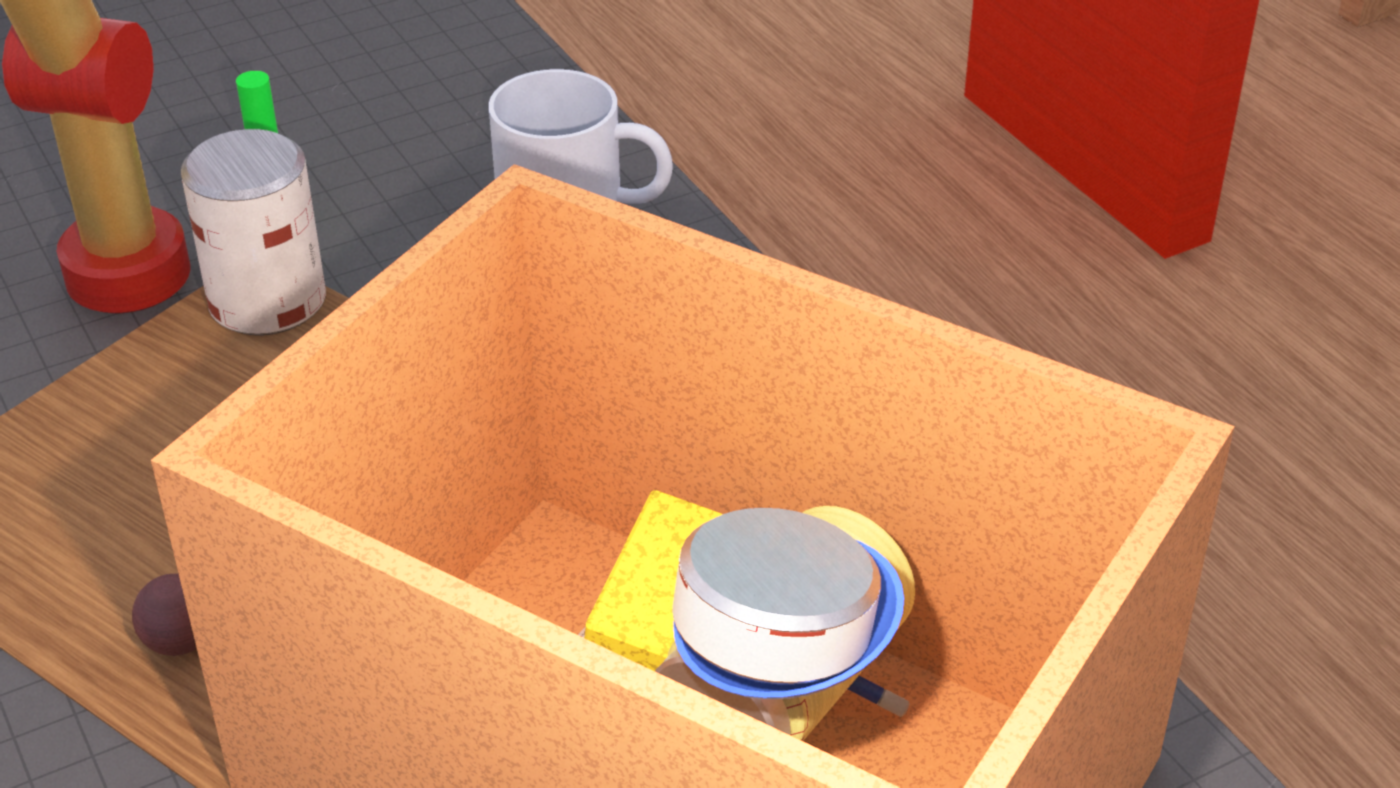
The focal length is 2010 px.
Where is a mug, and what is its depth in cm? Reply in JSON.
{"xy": [565, 114], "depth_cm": 135.6}
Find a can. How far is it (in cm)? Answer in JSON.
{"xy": [775, 596], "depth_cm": 81.8}
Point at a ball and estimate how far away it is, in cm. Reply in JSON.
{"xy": [163, 617], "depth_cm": 103.0}
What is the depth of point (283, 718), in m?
0.916
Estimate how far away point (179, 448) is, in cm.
85.3
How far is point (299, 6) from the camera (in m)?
1.577
